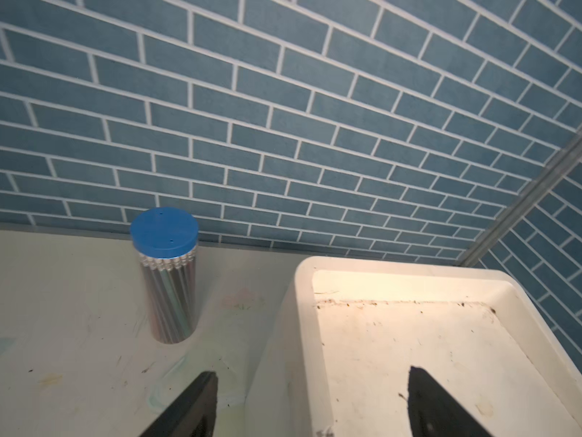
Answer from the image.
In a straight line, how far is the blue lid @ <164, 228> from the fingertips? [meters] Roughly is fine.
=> 0.25 metres
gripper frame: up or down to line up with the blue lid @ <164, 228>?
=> down
